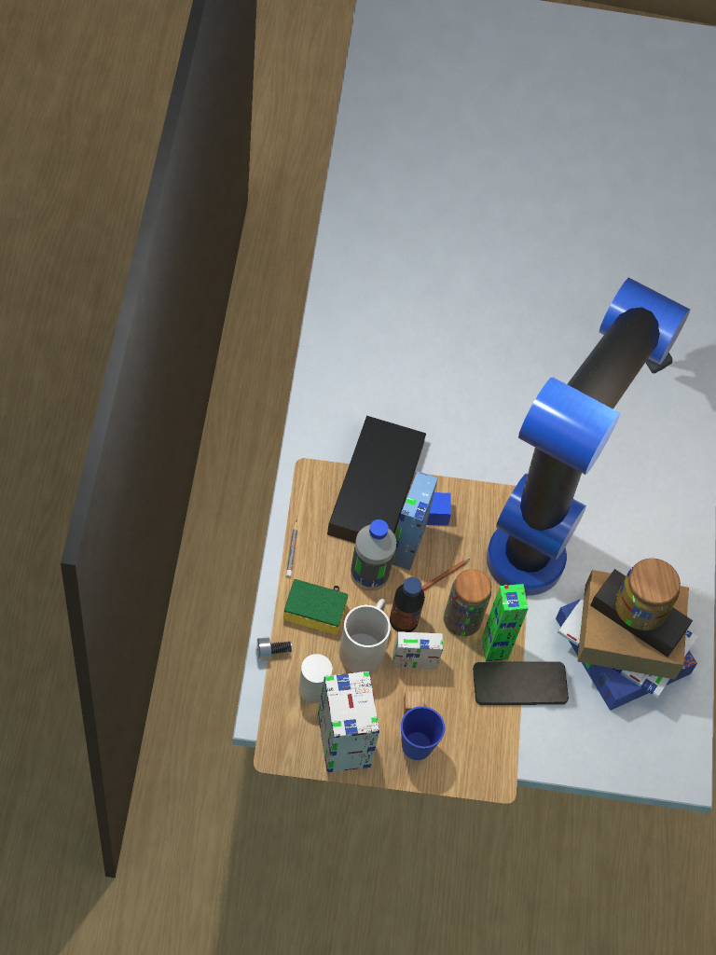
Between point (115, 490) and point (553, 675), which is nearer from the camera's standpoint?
point (115, 490)

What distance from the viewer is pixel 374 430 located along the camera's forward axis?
3000 millimetres

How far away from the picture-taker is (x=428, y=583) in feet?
9.51

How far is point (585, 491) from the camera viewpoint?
119.12 inches

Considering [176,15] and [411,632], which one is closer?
[411,632]

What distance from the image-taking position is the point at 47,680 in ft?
11.95

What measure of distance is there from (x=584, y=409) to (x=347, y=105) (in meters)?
1.23

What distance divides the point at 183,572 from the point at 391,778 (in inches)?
46.95

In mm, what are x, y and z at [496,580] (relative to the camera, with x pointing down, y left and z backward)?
(176, -237, -2912)

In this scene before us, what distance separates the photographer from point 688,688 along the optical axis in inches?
112.18

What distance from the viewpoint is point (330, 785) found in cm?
357.9

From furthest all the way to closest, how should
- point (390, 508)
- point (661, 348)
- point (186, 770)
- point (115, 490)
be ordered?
point (186, 770) → point (390, 508) → point (661, 348) → point (115, 490)

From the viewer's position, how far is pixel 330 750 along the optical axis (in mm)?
2645

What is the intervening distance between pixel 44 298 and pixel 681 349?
65.78 inches

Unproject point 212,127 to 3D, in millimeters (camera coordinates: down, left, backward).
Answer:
(-653, 272, -3177)

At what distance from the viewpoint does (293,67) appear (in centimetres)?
458.1

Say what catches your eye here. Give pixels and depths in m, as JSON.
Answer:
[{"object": "box", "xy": [348, 721], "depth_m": 2.601}, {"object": "sponge", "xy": [315, 606], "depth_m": 2.822}]

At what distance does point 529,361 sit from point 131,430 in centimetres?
85.6
